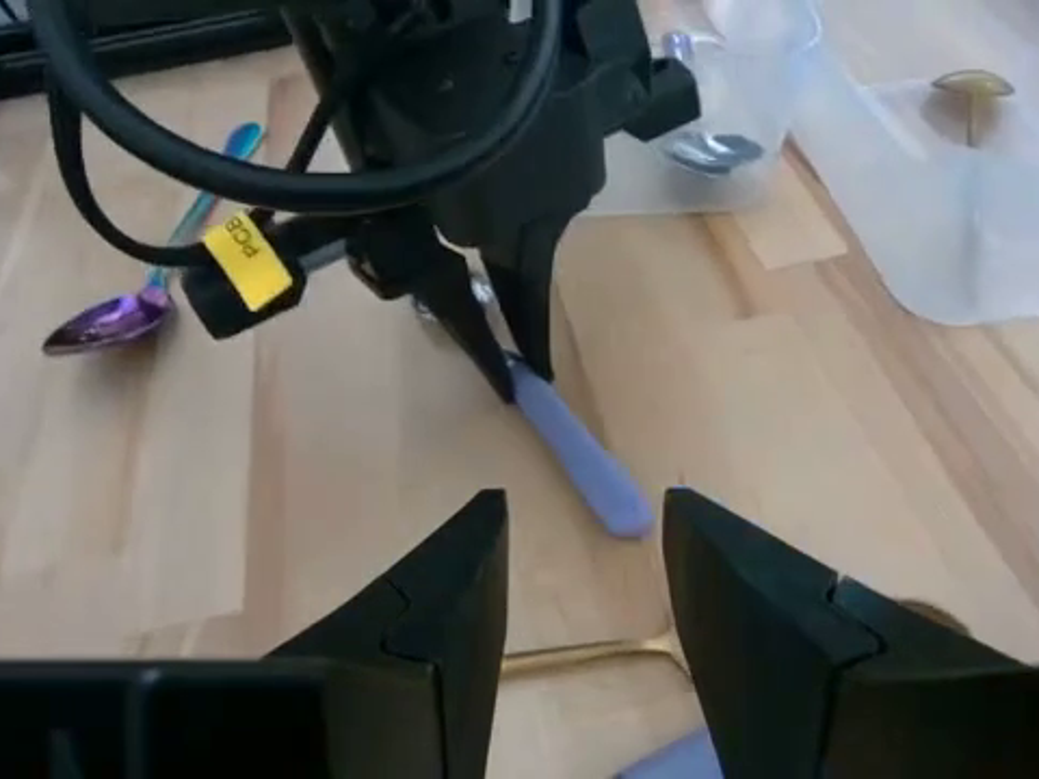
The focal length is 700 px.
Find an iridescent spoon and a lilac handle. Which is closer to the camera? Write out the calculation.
Iridescent spoon: pixel (128, 317), depth ≈ 31.7 cm
Lilac handle: pixel (600, 474), depth ≈ 25.5 cm
Depths: 25.5 < 31.7
Answer: lilac handle
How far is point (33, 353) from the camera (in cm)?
32.7
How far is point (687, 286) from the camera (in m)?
0.32
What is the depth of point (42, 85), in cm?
48.2
